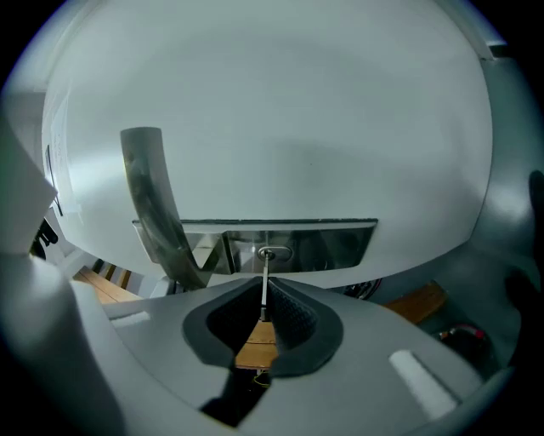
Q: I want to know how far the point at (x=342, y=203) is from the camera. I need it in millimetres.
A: 135 mm
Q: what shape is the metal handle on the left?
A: It's a smooth bar that runs upright and curves at its lower end toward the plate.
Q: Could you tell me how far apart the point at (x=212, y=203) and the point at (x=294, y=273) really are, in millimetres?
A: 143 mm
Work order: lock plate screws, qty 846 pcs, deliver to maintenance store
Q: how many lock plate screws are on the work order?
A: 846 pcs
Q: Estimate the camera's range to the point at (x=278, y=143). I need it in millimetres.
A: 110 mm
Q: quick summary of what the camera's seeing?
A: A fisheye view of a gripper with dark fingertips holding a key up to the lock on a shiny metal plate, with a metal handle beside it on a white door.
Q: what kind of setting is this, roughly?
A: indoors, at a white door
